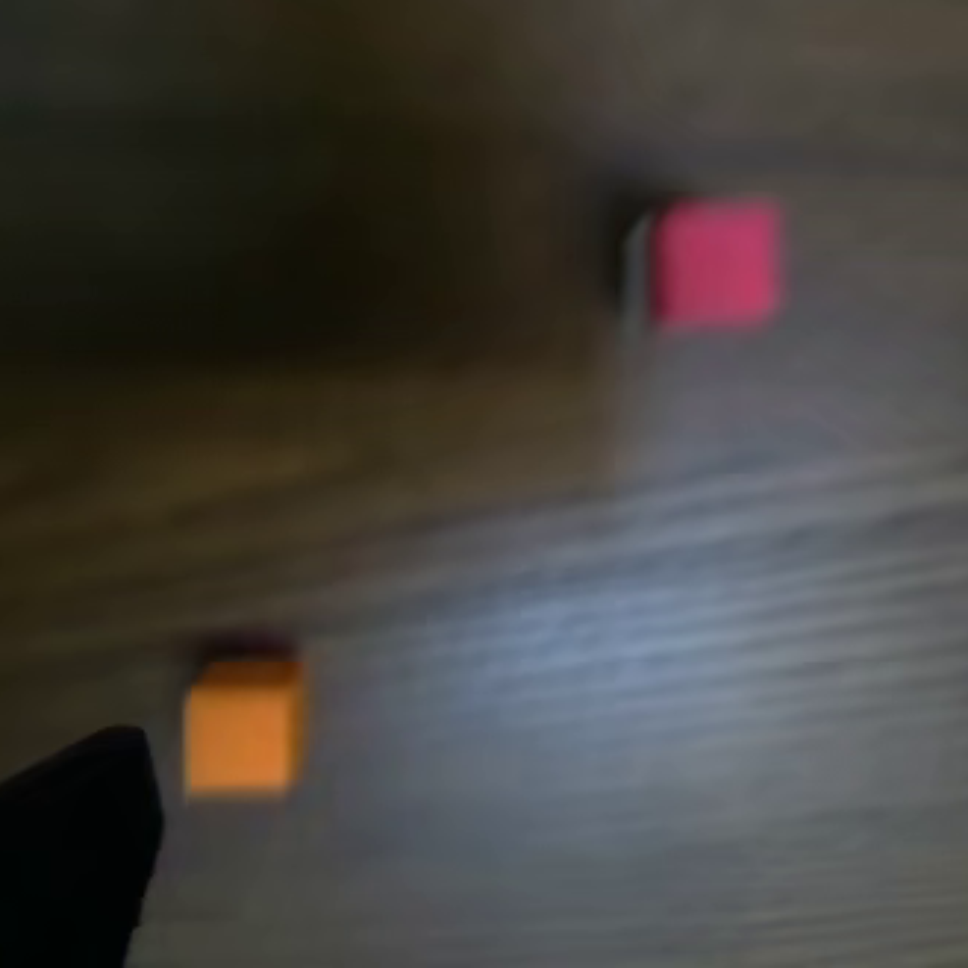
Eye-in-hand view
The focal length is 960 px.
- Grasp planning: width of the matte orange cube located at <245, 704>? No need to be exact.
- 3 cm.
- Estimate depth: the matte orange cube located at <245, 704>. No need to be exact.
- 25 cm.
